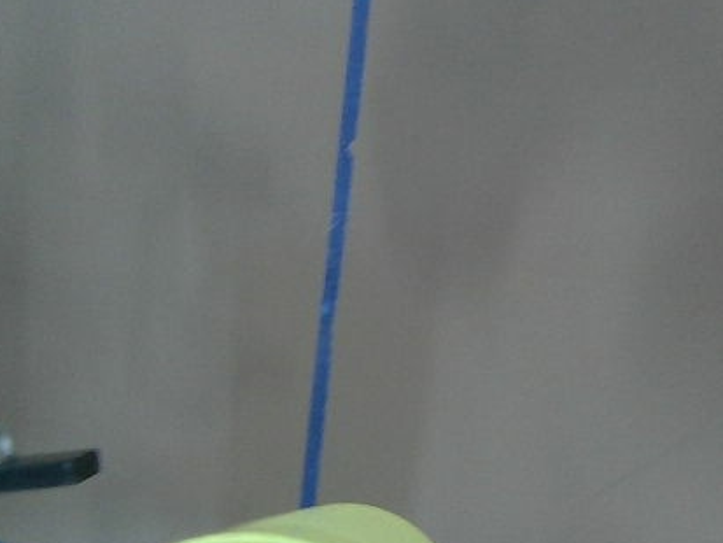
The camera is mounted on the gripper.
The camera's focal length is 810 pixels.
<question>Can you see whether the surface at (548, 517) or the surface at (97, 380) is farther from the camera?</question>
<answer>My answer is the surface at (97, 380).</answer>
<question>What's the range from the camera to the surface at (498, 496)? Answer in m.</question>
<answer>0.387m, roughly.</answer>
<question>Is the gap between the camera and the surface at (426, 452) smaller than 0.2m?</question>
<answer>no</answer>
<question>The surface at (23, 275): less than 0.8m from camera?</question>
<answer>yes</answer>
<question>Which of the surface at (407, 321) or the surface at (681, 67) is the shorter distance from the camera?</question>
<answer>The closer one is the surface at (681, 67).</answer>
